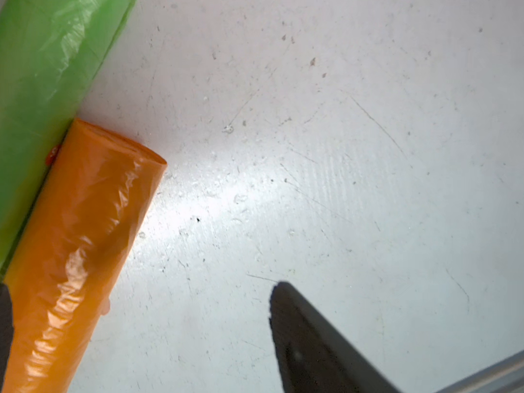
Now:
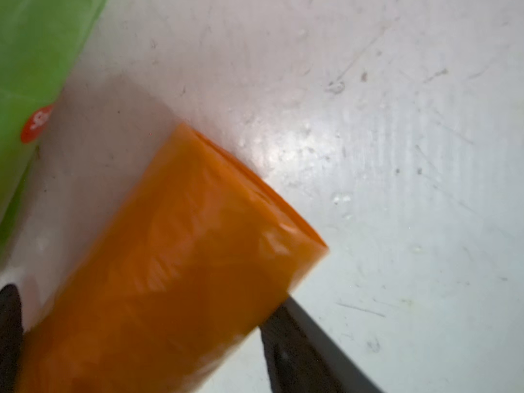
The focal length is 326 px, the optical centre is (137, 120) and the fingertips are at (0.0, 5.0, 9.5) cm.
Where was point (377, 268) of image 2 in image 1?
[269, 247]
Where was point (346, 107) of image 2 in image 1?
[236, 141]
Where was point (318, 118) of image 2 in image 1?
[220, 148]
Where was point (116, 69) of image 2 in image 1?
[96, 121]
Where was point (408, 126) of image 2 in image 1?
[274, 152]
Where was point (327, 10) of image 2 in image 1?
[218, 85]
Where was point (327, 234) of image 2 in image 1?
[234, 224]
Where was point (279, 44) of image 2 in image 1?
[193, 105]
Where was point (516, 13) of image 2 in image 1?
[323, 85]
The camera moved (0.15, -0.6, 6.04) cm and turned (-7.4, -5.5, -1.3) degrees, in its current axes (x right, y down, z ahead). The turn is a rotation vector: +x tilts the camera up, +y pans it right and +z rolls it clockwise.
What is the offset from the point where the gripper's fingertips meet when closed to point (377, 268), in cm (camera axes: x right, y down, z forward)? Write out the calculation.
In image 1: (269, 247)
Lens distortion: small
Corrected for the turn = (269, 247) rotated by (7.4, 5.5, 1.3) degrees = (298, 208)
Parallax in x = 298 - 377 = -79 px
Pixels from centre = 298 - 137 = 161 px
Depth = (focal length · move right - pixels from centre · move ahead) / parallax = (326 · 0.15 - 161 · 6.04) / (-79) = (48.9 - 972.44) / (-79) = -923.54 / (-79) = 11.7 cm
Right of the camera ≈ 8.6 cm
Down from the camera ≈ 5.0 cm
From the fingertips = (right, down, depth) - fingertips = (8.6, 5.0, 11.7) - (0.0, 5.0, 9.5) = (8.6, 0.0, 2.2) cm
Would closing now pinch that exact spot? no
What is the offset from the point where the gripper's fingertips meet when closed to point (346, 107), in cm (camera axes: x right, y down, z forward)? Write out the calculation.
In image 1: (236, 141)
Lens distortion: small
Corrected for the turn = (236, 141) rotated by (7.4, 5.5, 1.3) degrees = (271, 101)
Parallax in x = 271 - 346 = -75 px
Pixels from centre = 271 - 137 = 134 px
Depth = (focal length · move right - pixels from centre · move ahead) / parallax = (326 · 0.15 - 134 · 6.04) / (-75) = (48.9 - 809.36) / (-75) = -760.46 / (-75) = 10.1 cm
Right of the camera = (x - centre x) · depth / focal length = (346 - 137) · 10.1 / 326 = 6.5 cm
Down from the camera = (y - centre y) · depth / focal length = (107 - 120) · 10.1 / 326 = -0.4 cm
From the fingertips = (right, down, depth) - fingertips = (6.5, -0.4, 10.1) - (0.0, 5.0, 9.5) = (6.5, -5.4, 0.6) cm
Would closing now pinch that exact spot? no
